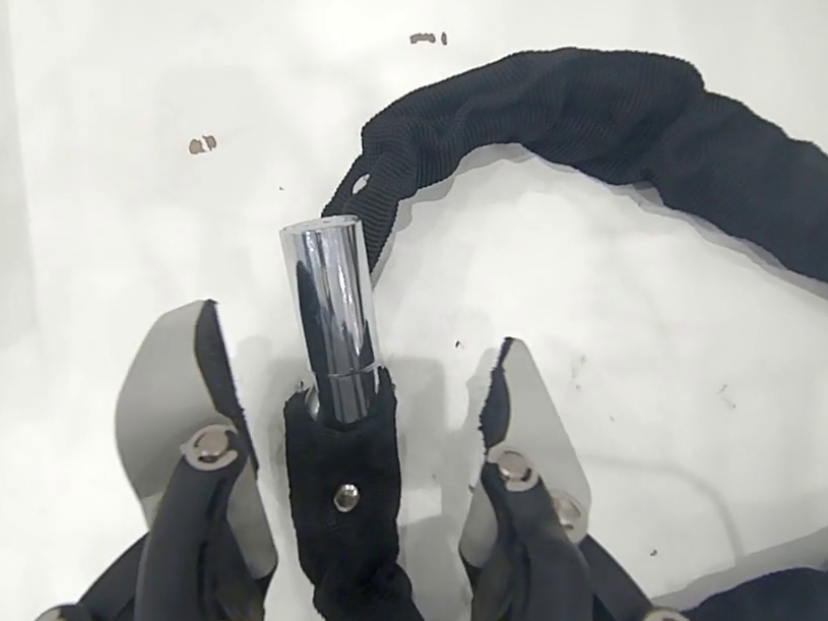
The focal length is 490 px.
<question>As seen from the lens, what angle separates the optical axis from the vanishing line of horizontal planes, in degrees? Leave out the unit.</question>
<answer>78</answer>
